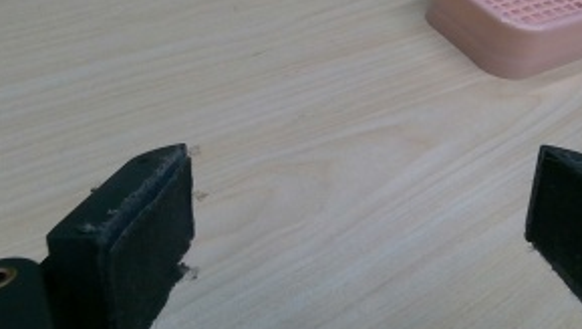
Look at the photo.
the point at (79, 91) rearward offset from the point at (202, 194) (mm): 42
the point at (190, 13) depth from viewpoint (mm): 291
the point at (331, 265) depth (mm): 178
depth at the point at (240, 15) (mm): 291
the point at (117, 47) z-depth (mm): 267
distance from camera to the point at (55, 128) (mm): 225
